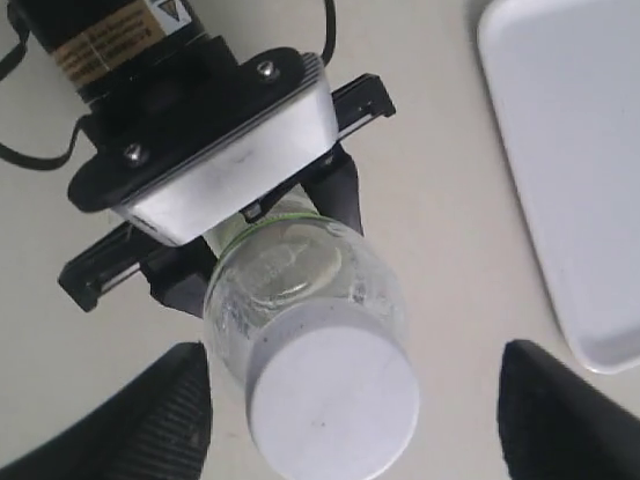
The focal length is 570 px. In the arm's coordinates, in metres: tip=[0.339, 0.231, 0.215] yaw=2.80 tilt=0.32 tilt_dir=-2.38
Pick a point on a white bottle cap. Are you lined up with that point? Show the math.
White bottle cap: at (332, 410)
Where the gripper would land: (353, 376)
Offset right in the picture ≈ -0.004 m
Offset up in the picture ≈ -0.007 m
Picture right, in the arm's axes = (cos(yaw), sin(yaw)) = (cos(2.80), sin(2.80)) = (-0.942, 0.335)
Picture up, in the arm's axes = (-sin(yaw), cos(yaw)) = (-0.335, -0.942)
Move = offset right × picture right + offset up × picture up = -0.004 × (-0.942, 0.335) + (-0.007) × (-0.335, -0.942) = (0.006, 0.005) m
New position = tip + move = (0.339, 0.231) + (0.006, 0.005) = (0.345, 0.236) m
Length of the move = √(0.006² + 0.005²) = 0.008 m
Lined up (within 0.02 m)? 0.008 < 0.02, so yes
